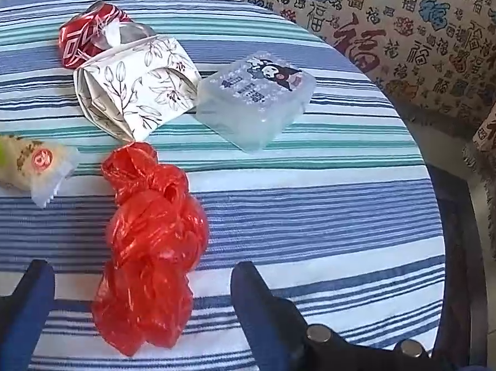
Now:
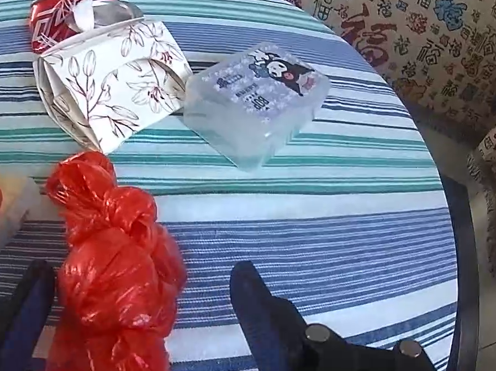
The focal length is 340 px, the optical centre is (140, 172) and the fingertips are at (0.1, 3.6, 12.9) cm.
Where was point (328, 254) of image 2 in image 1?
[323, 214]
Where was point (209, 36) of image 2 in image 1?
[213, 49]
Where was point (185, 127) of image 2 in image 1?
[197, 122]
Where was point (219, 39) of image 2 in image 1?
[221, 52]
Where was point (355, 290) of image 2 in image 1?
[348, 241]
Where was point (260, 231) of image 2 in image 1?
[265, 197]
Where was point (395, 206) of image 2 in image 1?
[380, 177]
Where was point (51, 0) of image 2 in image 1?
[78, 23]
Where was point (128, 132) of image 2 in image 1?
[154, 125]
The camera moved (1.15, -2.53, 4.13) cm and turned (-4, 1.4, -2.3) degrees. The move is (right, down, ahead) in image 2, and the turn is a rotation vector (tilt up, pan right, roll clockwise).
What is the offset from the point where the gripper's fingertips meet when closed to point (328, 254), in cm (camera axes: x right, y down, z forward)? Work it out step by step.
Match in image 1: (323, 214)
Lens distortion: too large to triangulate
Depth ≈ 15.1 cm
Right of the camera ≈ 9.6 cm
Down from the camera ≈ 4.2 cm
From the fingertips = (right, down, depth) − fingertips = (9.6, 4.2, 15.1) − (0.1, 3.6, 12.9) = (9.5, 0.6, 2.2) cm
Between the fingers? no
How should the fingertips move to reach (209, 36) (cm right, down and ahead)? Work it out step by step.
Match in image 1: (213, 49)
Lens distortion: too large to triangulate
Depth ≈ 26.8 cm
Right of the camera ≈ 5.8 cm
Down from the camera ≈ -11.6 cm
From the fingertips = (right, down, depth) − fingertips = (5.8, -11.6, 26.8) − (0.1, 3.6, 12.9) = (5.7, -15.2, 13.9) cm
Between the fingers? no
